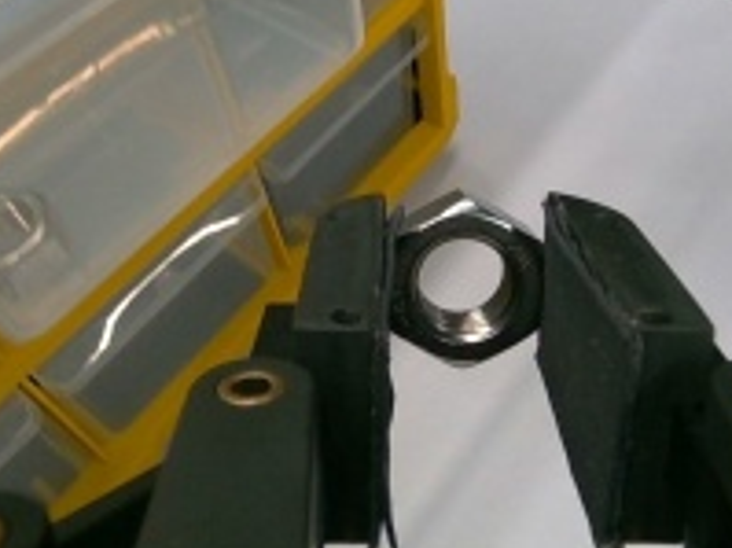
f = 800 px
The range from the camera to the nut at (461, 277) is 16.2 inches.
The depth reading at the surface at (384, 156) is 17.0 inches.
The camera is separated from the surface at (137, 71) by 5.8 inches.
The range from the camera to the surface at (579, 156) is 17.7 inches.
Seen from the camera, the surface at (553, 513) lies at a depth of 13.5 inches.
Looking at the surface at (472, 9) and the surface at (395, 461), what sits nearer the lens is the surface at (395, 461).
